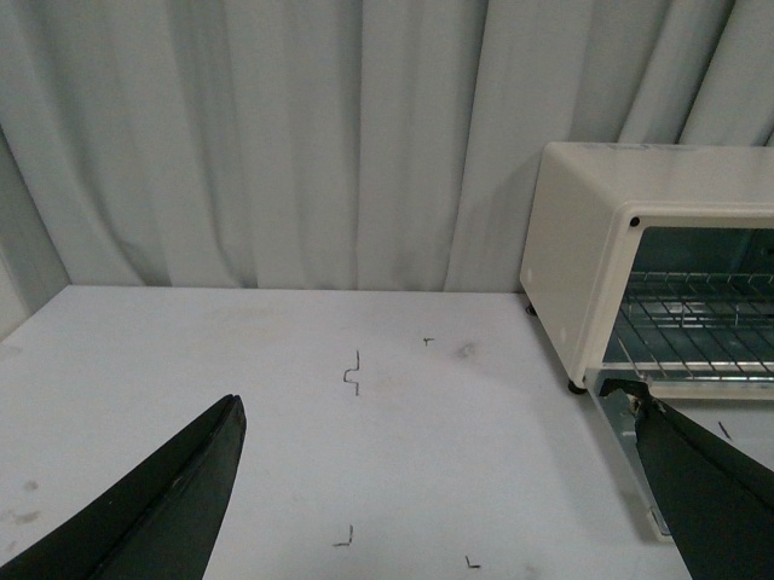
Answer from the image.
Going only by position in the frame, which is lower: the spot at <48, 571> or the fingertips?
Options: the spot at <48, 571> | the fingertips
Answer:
the spot at <48, 571>
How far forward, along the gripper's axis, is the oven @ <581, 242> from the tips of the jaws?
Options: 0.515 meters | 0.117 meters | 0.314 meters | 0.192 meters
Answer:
0.314 meters
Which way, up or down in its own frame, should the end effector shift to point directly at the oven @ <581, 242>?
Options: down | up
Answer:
down
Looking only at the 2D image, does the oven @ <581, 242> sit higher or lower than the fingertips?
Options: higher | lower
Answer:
higher
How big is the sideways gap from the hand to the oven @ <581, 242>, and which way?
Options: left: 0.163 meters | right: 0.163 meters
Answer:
right: 0.163 meters
